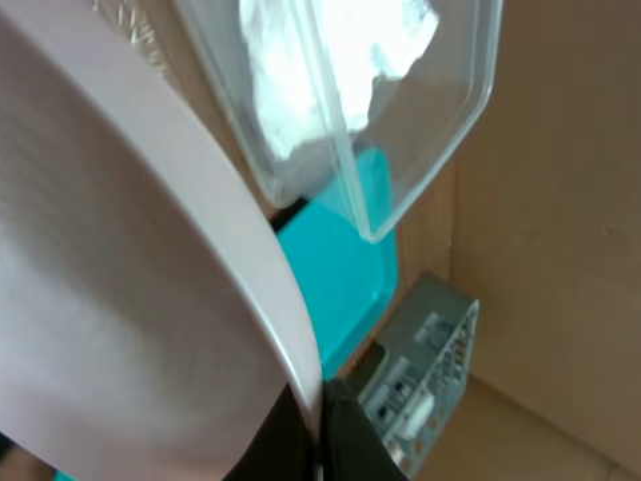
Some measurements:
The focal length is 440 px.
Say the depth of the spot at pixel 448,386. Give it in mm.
Roughly 1027 mm.
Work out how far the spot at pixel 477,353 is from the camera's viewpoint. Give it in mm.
Roughly 1090 mm.
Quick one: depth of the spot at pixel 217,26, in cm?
Roughly 25.3 cm.
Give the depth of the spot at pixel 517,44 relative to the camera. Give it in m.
Roughly 0.500 m.
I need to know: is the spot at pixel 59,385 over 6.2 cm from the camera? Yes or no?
Yes.
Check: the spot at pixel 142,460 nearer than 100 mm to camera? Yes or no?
No.
